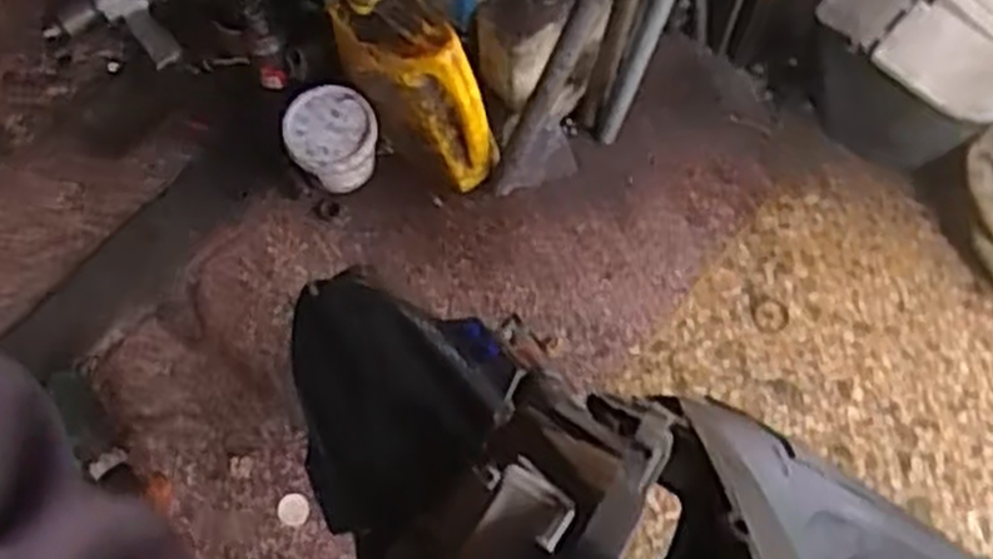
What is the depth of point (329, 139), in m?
1.27
